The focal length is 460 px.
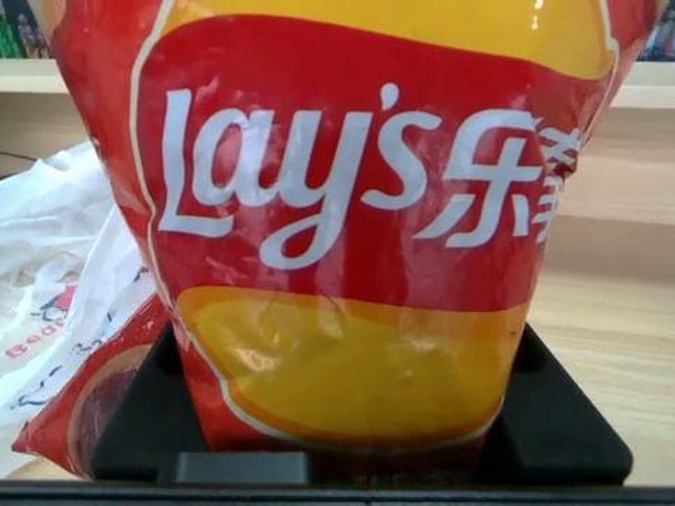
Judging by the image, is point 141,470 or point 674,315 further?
point 674,315

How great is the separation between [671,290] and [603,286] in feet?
0.201

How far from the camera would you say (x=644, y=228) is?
1.772ft

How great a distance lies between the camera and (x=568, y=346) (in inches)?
15.39

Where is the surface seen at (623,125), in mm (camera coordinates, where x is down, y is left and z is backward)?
(-127, -284, -480)

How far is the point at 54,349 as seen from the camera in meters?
0.261

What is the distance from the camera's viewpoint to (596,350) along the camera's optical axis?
388 mm

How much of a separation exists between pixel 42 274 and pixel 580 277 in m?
0.534

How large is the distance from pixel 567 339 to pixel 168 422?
15.55 inches

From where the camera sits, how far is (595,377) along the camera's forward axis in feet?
1.192

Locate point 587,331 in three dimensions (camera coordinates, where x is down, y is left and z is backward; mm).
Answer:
(67, -211, -408)

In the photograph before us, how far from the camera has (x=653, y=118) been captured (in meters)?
0.474

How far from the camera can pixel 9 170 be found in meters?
0.611

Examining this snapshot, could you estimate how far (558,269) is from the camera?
1.598 feet

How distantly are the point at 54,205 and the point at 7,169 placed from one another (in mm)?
276

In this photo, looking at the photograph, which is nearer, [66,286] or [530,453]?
[530,453]

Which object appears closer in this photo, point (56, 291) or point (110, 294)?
point (110, 294)
